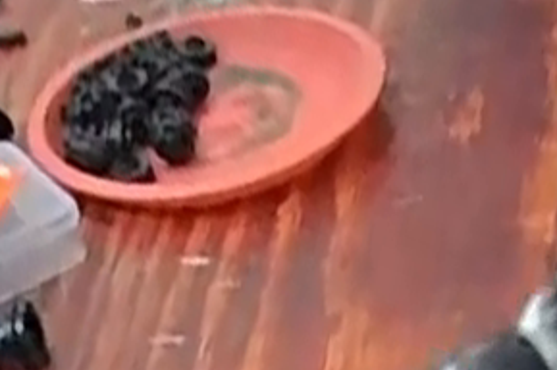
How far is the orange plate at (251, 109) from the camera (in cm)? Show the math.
Edges: (27, 148), (387, 67)
True size ≈ 16.6 cm
Size in the image = sqrt((387 - 27)^2 + (148 - 67)^2) = 369 px
Focal length ≈ 1440 px
Distance = focal length * true size / size in the image = 1440 * 16.6 / 369 = 64.8 cm
